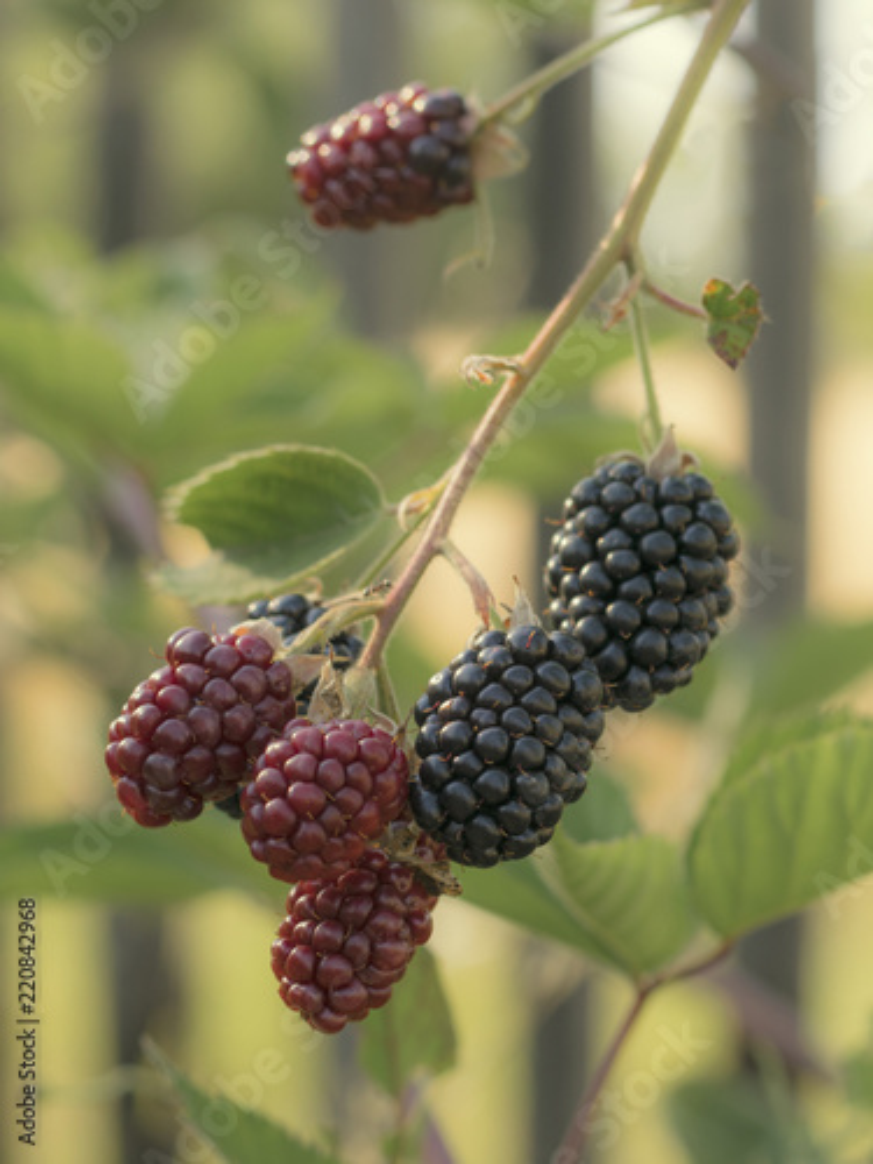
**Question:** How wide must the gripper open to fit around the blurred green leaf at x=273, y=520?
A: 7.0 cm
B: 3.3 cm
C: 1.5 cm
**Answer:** C

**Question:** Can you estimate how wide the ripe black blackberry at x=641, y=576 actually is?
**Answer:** 1.9 cm

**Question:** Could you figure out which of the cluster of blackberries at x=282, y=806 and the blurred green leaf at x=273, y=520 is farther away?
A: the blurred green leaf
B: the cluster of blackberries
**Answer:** A

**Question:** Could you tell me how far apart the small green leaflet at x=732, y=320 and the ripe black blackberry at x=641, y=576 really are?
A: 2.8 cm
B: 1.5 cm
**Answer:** A

